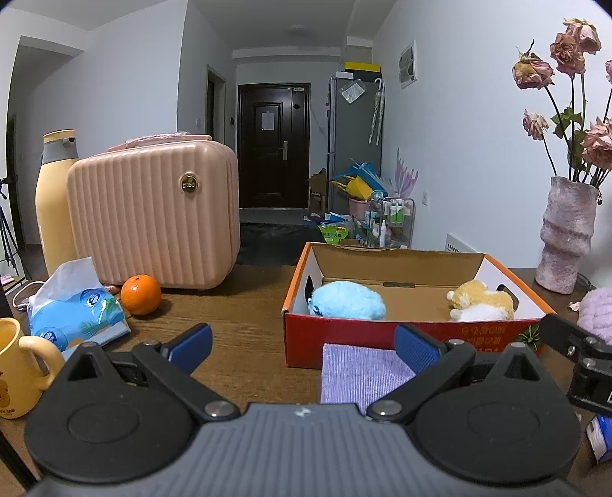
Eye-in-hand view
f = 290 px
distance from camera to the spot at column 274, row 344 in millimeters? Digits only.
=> 332
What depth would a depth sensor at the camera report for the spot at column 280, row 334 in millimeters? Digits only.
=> 352
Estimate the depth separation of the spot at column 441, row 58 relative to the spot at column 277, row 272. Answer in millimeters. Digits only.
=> 725
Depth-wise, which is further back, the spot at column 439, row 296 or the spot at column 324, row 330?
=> spot at column 439, row 296
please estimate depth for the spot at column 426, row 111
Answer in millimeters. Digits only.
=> 1599
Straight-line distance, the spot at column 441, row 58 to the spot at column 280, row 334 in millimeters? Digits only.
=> 1781
